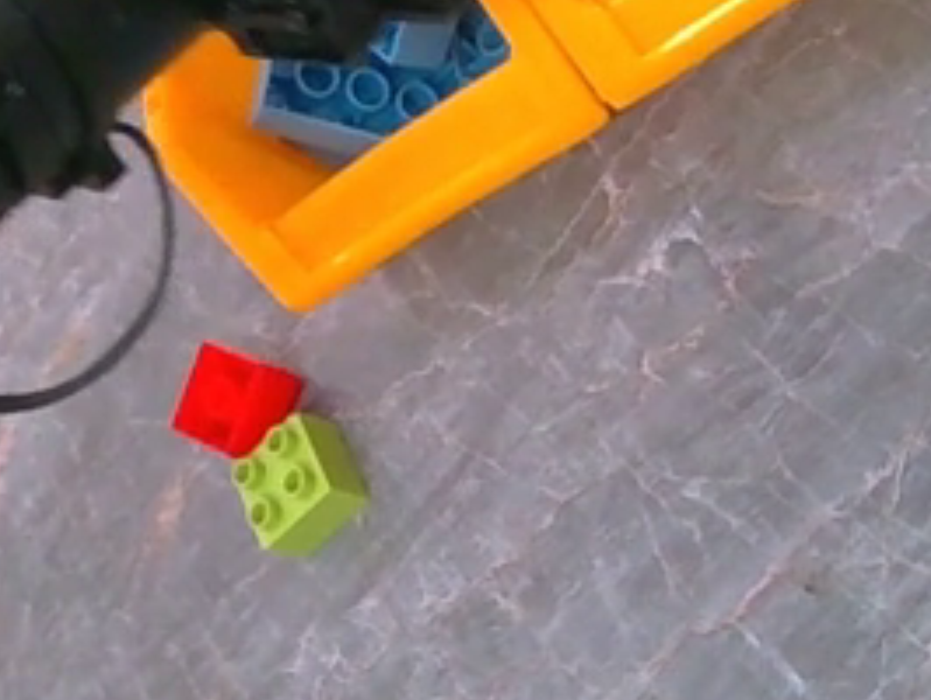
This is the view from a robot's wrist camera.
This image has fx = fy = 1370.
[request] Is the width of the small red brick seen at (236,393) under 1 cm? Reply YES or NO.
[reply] NO
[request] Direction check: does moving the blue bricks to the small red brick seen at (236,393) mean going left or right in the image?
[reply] Left
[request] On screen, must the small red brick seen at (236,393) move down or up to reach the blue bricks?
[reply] Up
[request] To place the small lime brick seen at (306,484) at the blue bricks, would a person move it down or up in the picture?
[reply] Up
